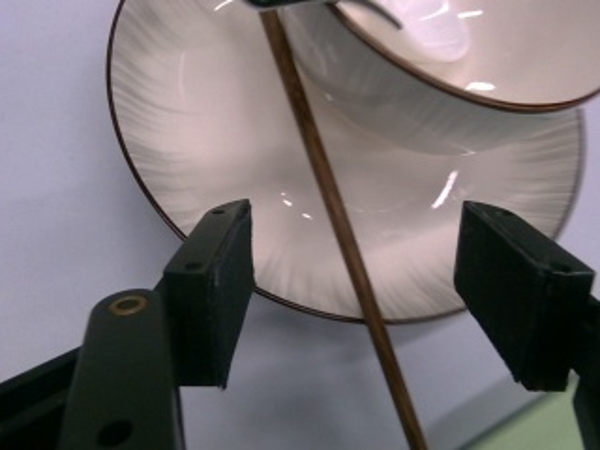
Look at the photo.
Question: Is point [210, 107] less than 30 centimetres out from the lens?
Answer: Yes.

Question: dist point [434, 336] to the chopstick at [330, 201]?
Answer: About 6.8 centimetres.

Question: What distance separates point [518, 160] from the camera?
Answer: About 16.7 centimetres.

